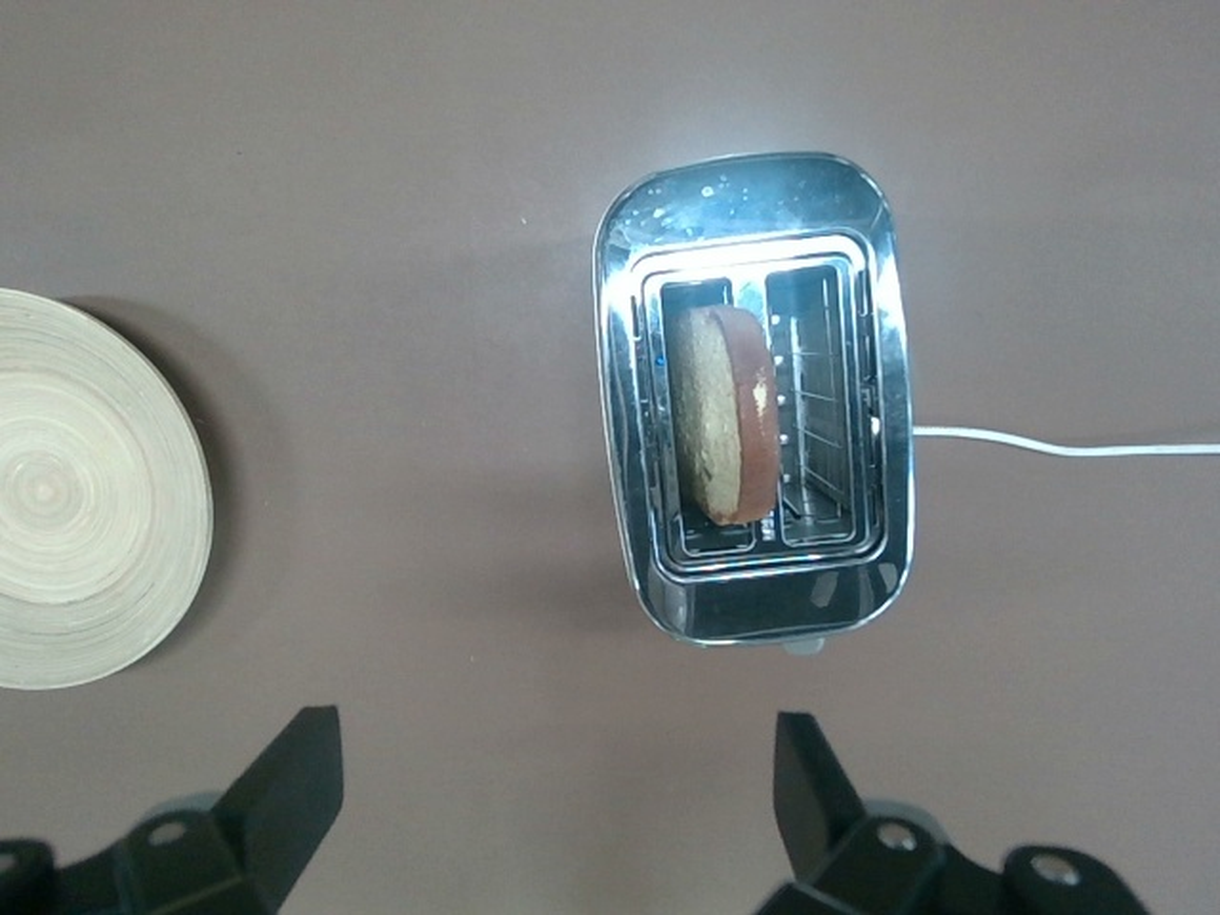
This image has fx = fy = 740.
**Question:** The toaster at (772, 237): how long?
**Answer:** 24.6 cm

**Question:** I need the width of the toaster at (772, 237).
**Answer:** 15.5 cm

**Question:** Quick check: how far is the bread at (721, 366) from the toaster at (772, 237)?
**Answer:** 7.6 cm

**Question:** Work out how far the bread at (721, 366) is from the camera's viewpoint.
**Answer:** 33.3 cm

